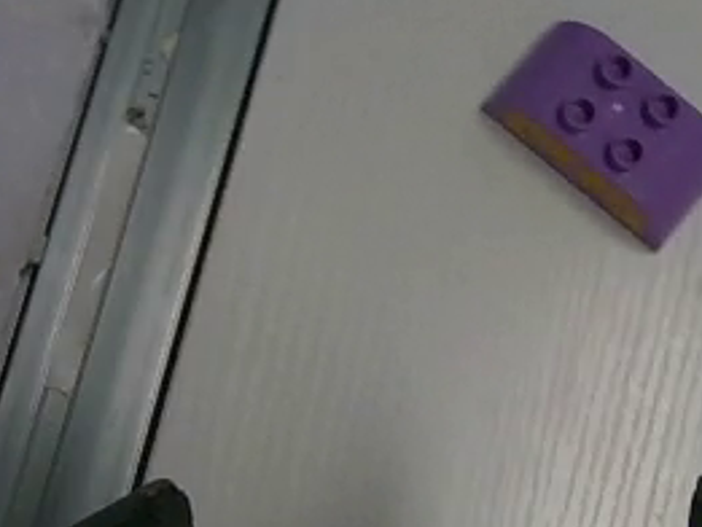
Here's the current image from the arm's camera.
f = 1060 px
What's your best estimate of how long the purple lego is? No need to be exact. Use a full sentence.
In the real world, the longest dimension of the purple lego is about 6 cm.
Width of the purple lego greater than 9 cm? Reply YES or NO.
NO
What's the depth of the purple lego in this frame? No need to be exact. Use a full sentence.
The distance from the camera to the purple lego is 28 cm.
